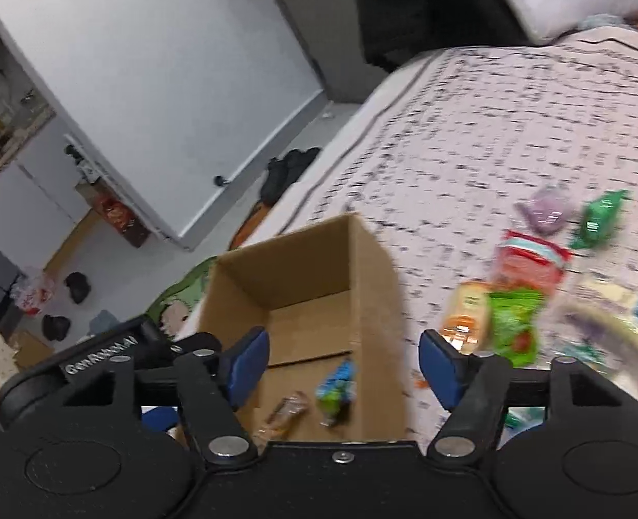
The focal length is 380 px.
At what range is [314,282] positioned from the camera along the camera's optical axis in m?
0.37

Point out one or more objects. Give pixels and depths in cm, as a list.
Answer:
- brown snack [285,412]: 30.8 cm

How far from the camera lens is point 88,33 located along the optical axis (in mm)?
917

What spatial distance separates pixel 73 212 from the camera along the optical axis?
81.72 inches

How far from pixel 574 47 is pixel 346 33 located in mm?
1064

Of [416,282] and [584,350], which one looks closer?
[584,350]

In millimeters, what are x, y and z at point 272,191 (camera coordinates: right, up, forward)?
(-161, 234, 1317)

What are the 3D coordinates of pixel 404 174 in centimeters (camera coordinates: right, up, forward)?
(10.2, 10.1, 44.3)

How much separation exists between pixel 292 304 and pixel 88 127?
1.08m

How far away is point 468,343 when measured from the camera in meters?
0.27

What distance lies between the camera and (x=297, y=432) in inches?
12.22

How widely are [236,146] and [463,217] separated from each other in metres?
1.24

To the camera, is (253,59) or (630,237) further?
(253,59)

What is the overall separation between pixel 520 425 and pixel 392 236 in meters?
0.24

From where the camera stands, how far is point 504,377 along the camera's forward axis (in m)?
0.08

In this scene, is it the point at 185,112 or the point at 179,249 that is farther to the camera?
the point at 179,249

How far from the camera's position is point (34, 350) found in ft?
4.59

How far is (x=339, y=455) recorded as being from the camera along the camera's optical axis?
0.06 meters
